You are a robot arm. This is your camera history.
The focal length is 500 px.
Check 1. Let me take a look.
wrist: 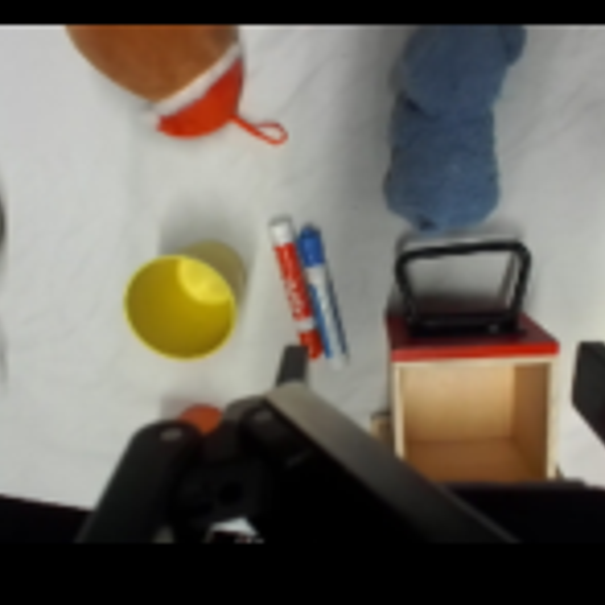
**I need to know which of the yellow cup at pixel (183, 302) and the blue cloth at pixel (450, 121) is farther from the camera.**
The yellow cup is more distant.

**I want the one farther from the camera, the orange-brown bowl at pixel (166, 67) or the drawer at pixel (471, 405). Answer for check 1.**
The drawer lies farther out.

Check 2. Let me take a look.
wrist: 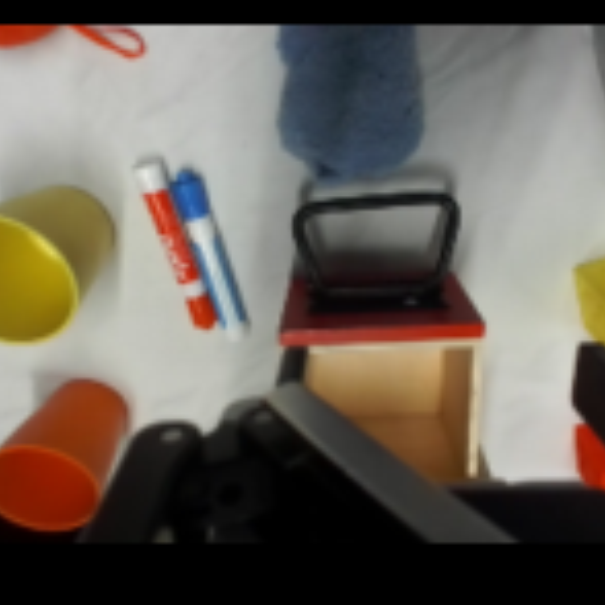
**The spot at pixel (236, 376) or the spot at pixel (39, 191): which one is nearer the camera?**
The spot at pixel (39, 191) is closer.

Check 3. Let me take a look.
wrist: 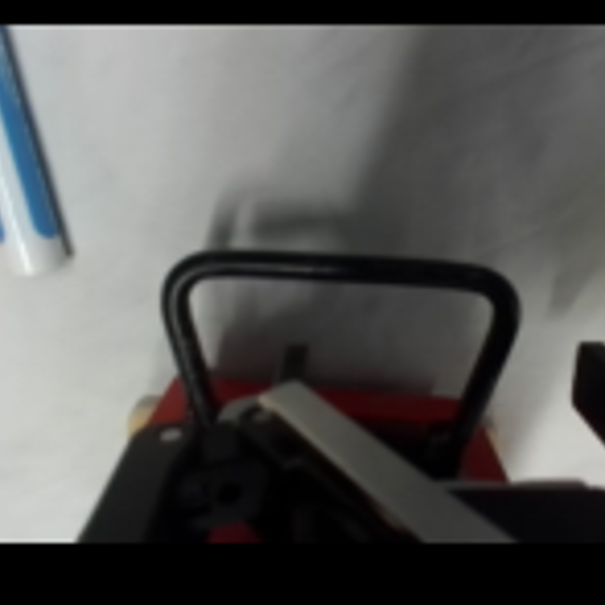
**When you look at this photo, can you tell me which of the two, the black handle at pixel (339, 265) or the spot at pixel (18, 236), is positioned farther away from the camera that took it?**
The spot at pixel (18, 236).

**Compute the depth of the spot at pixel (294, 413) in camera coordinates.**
Its depth is about 10.4 cm.

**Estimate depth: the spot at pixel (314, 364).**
The depth is 20.6 cm.

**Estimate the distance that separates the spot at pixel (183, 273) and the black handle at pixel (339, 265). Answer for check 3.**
Best guess: 4.1 cm.

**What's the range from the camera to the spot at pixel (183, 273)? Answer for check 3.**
The camera is 13.3 cm from the spot at pixel (183, 273).

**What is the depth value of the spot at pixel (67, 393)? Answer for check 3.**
Maybe 21.6 cm.

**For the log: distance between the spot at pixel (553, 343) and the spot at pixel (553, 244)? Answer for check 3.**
Just about 4.3 cm.

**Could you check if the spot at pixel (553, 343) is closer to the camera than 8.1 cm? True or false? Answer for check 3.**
False

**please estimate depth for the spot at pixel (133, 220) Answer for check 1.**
I'd say 42.8 cm.

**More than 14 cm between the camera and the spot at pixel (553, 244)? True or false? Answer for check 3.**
True

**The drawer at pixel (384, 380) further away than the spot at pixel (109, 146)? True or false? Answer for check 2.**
True

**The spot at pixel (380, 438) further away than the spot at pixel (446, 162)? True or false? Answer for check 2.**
True

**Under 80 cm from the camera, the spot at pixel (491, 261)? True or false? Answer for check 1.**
True

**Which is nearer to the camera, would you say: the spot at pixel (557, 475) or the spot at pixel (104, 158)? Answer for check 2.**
Pretty sure it's the spot at pixel (104, 158).

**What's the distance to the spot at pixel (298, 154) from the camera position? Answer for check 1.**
Around 39.4 cm.

